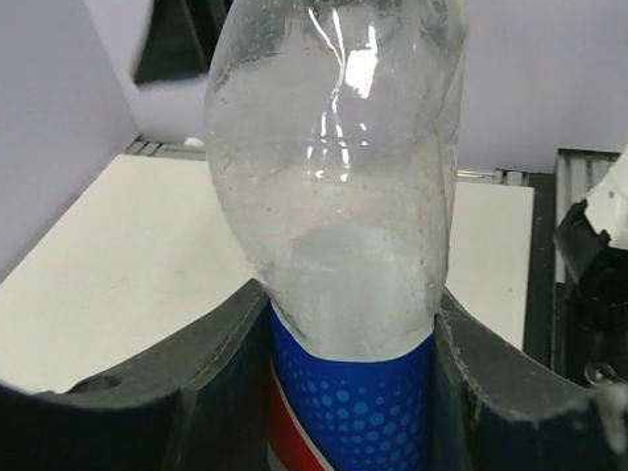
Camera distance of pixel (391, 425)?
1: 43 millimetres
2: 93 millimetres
2
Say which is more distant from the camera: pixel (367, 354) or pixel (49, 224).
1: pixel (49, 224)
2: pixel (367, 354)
1
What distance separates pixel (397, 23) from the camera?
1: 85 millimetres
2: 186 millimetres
1
